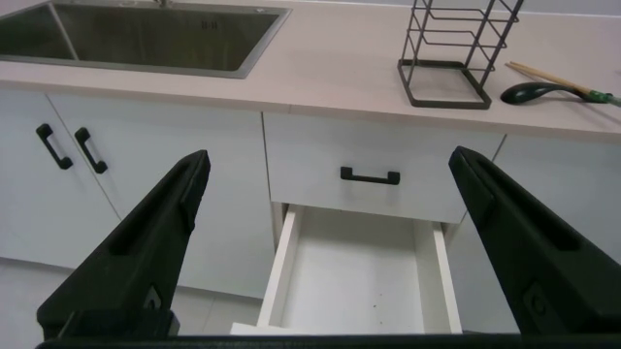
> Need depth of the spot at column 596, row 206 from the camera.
I'd say 54.2 centimeters.
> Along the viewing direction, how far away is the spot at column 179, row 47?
It's 91.9 centimeters away.
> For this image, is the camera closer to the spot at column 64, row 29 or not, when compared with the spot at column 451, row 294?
no
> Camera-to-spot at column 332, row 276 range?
Approximately 72.3 centimeters.
